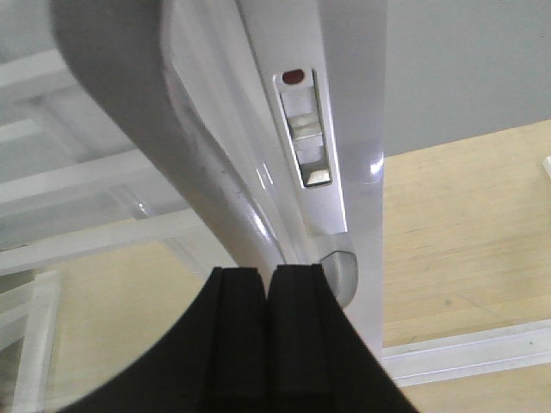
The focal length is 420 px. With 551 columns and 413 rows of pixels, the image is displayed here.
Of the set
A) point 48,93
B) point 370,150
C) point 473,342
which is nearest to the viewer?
point 48,93

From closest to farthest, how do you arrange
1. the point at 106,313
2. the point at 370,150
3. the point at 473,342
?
the point at 370,150, the point at 473,342, the point at 106,313

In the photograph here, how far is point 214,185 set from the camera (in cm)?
15.4

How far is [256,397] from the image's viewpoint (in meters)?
0.07

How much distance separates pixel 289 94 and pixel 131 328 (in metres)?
1.15

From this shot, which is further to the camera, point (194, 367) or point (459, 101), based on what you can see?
point (459, 101)

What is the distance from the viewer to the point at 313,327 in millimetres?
88

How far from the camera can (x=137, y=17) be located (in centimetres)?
11.6

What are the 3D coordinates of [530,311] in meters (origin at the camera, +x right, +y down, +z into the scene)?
(0.583, 0.271, 0.955)

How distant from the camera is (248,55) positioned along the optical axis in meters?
0.21

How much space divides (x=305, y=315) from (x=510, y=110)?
1381 mm

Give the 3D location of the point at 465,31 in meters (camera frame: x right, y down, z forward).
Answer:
(0.565, -0.451, 1.231)

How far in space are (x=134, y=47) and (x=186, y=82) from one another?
112 millimetres

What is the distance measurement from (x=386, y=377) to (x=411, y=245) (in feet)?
3.51

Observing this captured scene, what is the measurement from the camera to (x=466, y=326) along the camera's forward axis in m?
0.96

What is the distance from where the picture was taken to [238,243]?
179 mm

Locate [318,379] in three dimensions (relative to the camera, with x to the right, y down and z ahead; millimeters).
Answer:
(9, 33, 74)

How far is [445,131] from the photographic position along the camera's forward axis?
1.28 m

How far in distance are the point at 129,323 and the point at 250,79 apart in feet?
3.77

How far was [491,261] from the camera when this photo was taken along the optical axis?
40.46 inches

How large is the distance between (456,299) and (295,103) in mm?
927

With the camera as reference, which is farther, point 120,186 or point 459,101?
point 459,101

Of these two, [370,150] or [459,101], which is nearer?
[370,150]
